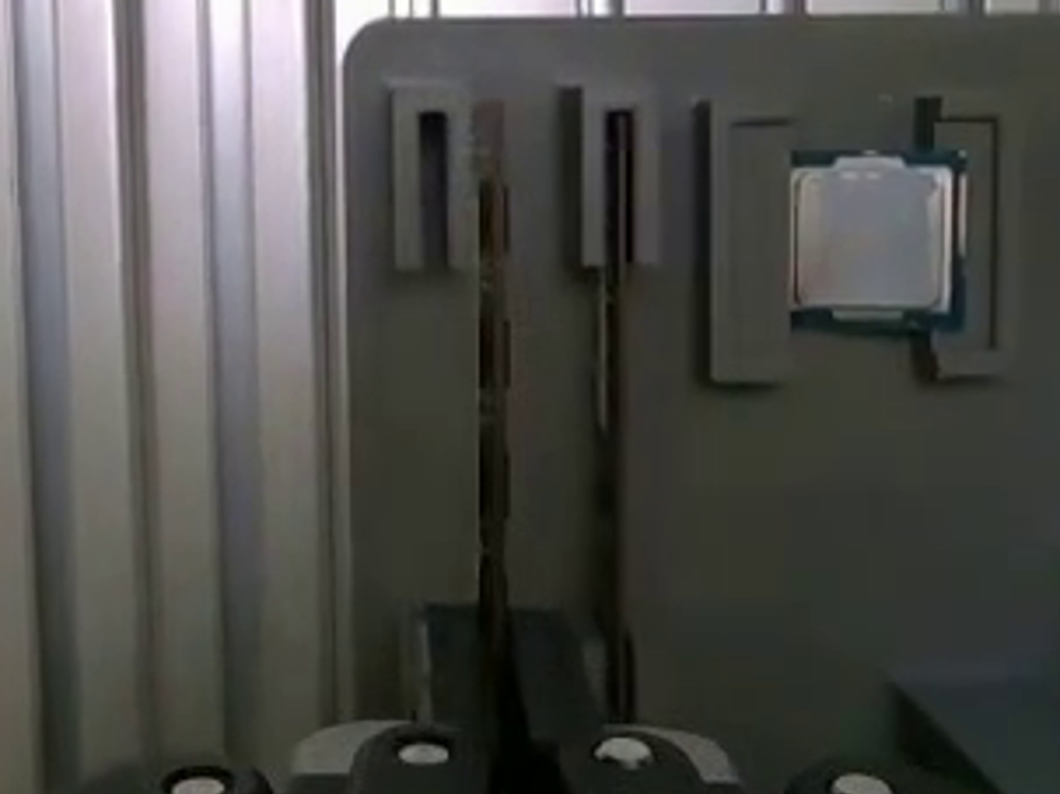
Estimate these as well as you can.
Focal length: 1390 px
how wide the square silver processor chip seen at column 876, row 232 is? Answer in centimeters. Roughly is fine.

To fit around the square silver processor chip seen at column 876, row 232, the fingers should spread 3 cm.

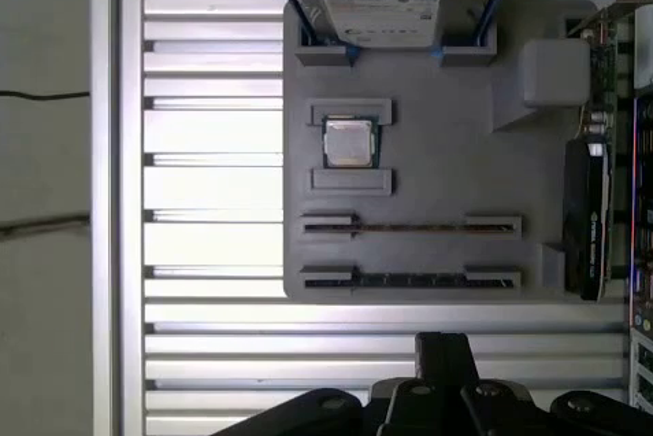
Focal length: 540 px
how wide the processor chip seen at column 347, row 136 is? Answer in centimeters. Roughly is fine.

To fit around the processor chip seen at column 347, row 136, the fingers should spread 3 cm.

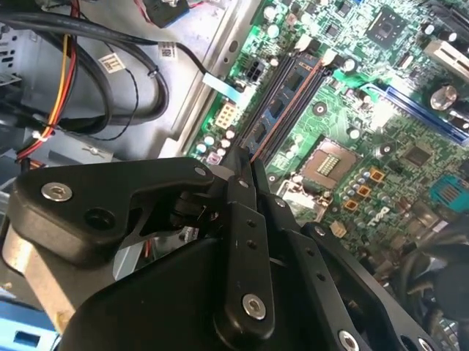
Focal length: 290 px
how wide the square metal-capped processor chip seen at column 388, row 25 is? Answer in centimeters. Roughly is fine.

To fit around the square metal-capped processor chip seen at column 388, row 25, the fingers should spread 2 cm.

